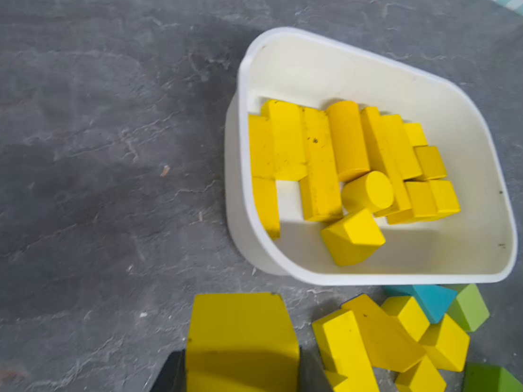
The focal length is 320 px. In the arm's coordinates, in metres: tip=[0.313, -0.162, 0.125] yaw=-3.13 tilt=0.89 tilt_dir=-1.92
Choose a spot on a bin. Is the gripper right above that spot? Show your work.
Bin: at (371, 60)
Going straight down, the gripper lands at: (238, 371)
Offset right in the picture ≈ 0.131 m
Offset up in the picture ≈ 0.187 m
Picture right, in the arm's axes = (cos(yaw), sin(yaw)) = (cos(-3.13), sin(-3.13)) = (-1.000, -0.012)
Picture up, in the arm's axes = (-sin(yaw), cos(yaw)) = (0.012, -1.000)
Move = offset right * picture right + offset up * picture up = 0.131 * (-1.000, -0.012) + 0.187 * (0.012, -1.000) = (-0.129, -0.189) m
Goal = tip + move = (0.313, -0.162) + (-0.129, -0.189) = (0.184, -0.351) m
Distance to move = sqrt((-0.129)^2 + (-0.189)^2) = 0.229 m
Lined up (within 0.02 m)? 0.229 >= 0.02, so no
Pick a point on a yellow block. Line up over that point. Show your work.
Yellow block: at (241, 343)
Going straight down, the gripper lands at: (238, 371)
Offset right in the picture ≈ -0.006 m
Offset up in the picture ≈ 0.008 m
Picture right, in the arm's axes = (cos(yaw), sin(yaw)) = (cos(-3.13), sin(-3.13)) = (-1.000, -0.012)
Picture up, in the arm's axes = (-sin(yaw), cos(yaw)) = (0.012, -1.000)
Move = offset right * picture right + offset up * picture up = -0.006 * (-1.000, -0.012) + 0.008 * (0.012, -1.000) = (0.006, -0.008) m
Goal = tip + move = (0.313, -0.162) + (0.006, -0.008) = (0.319, -0.170) m
Distance to move = sqrt(0.006^2 + (-0.008)^2) = 0.010 m
Lined up already (within 0.02 m)? 0.010 < 0.02, so yes
